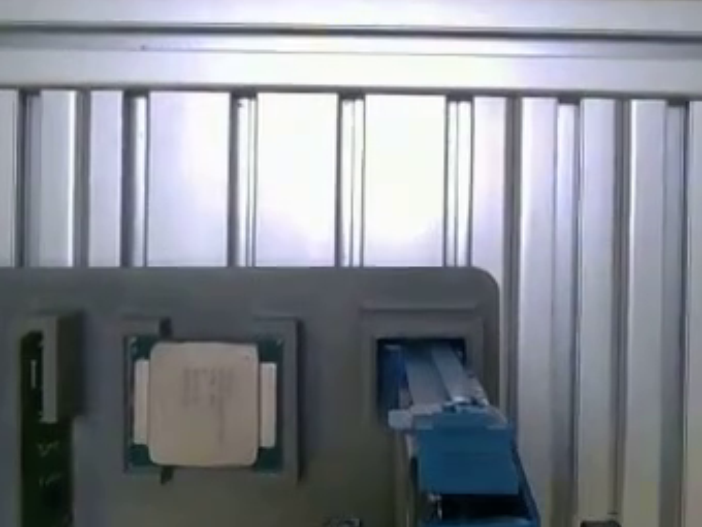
The disk at (465, 447) is how far from the camera? [centimetres] Leave out the unit.
14.3

Does the gap between the lens and the point at (294, 389) exceed 47 cm?
no

Looking at this photo, is the point at (601, 220) farther from the camera than the point at (424, 430)?
yes

What is the depth value of the point at (690, 205)? [centimetres] Leave out the unit.
29.0

Could you estimate how far the point at (236, 282) is from the camera? [centimetres] Leave out the unit.
29.5

